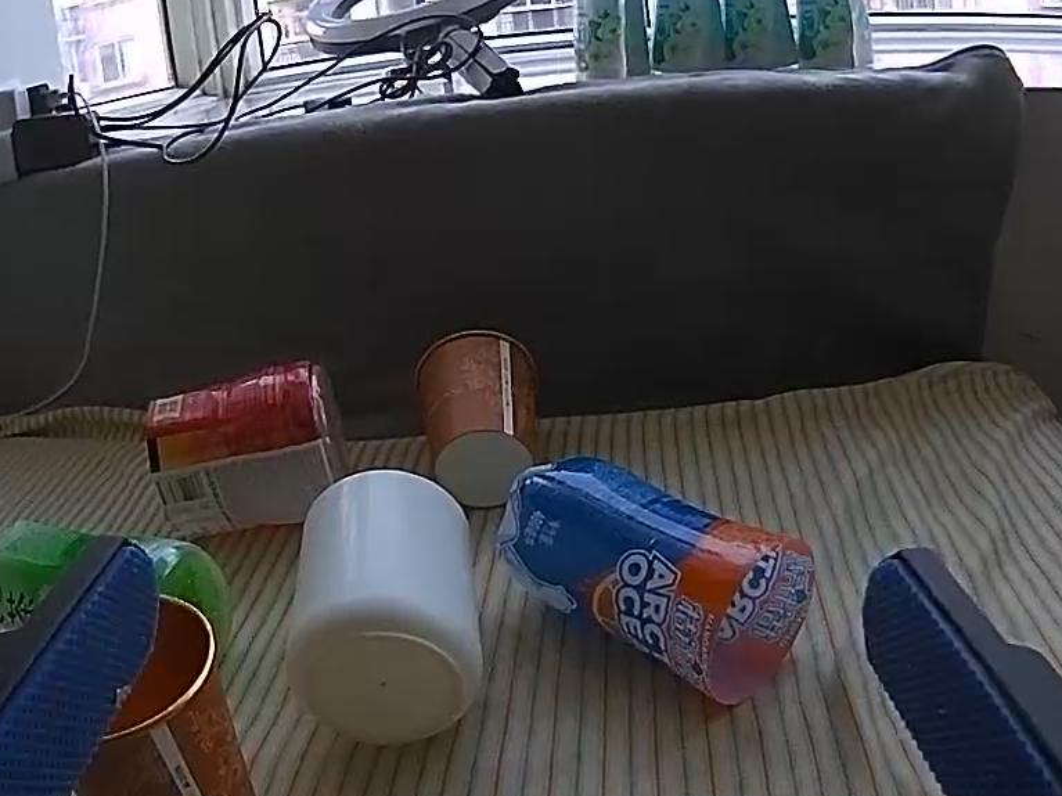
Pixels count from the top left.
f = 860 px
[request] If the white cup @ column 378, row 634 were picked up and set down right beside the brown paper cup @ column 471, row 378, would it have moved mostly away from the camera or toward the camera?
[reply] Away from the camera
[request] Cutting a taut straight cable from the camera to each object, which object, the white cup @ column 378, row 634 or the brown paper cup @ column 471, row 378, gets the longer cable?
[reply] The brown paper cup
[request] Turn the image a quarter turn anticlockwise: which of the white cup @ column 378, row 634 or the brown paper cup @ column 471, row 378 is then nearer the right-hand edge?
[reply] The white cup
